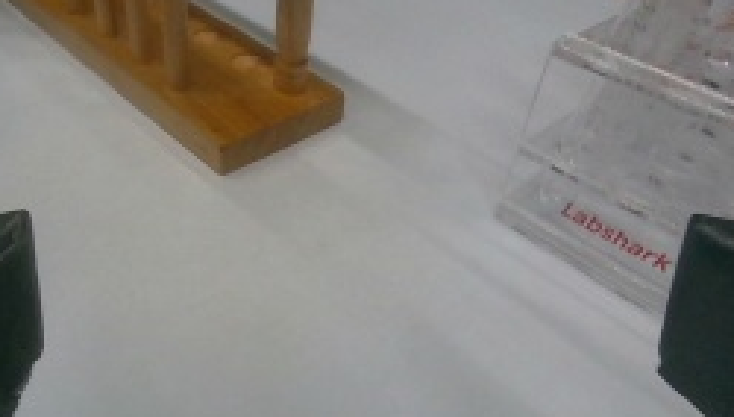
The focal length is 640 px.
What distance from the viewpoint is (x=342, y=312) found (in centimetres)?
20.2

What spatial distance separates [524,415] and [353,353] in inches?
1.95

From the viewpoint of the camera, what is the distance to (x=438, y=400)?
0.183 m

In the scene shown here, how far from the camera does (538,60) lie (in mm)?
361

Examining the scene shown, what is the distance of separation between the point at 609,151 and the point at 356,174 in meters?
0.093

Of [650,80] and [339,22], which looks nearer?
[650,80]

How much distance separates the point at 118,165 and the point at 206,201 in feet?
0.133

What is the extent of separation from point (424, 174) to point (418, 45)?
4.68 inches

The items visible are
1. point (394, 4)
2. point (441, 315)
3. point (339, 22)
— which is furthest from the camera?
point (394, 4)

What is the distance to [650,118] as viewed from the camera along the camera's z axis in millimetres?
199

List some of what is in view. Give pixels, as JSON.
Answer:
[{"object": "clear rack", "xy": [691, 157]}]

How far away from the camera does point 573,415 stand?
0.187 m

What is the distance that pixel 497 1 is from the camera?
16.47 inches

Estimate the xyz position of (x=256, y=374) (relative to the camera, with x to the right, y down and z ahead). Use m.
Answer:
(-0.032, 0.047, 0.179)

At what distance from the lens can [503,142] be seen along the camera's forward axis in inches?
11.49

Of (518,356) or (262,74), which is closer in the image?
(518,356)

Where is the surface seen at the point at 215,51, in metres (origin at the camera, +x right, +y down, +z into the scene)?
(-0.071, -0.073, 0.289)

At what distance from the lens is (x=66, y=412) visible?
0.160 m
